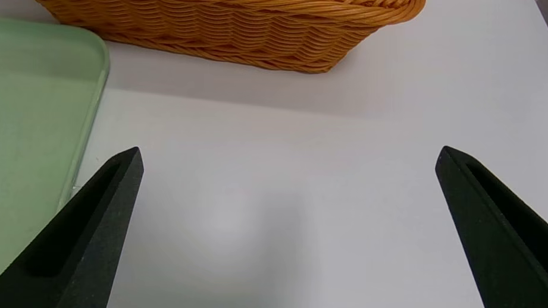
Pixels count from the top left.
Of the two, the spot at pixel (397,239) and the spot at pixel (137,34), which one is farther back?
the spot at pixel (137,34)
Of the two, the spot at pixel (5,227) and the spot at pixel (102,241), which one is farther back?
the spot at pixel (5,227)
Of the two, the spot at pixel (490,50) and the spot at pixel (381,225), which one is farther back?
the spot at pixel (490,50)
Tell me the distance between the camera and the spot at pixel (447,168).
12.5cm
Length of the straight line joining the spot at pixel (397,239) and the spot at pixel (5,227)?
24.4cm
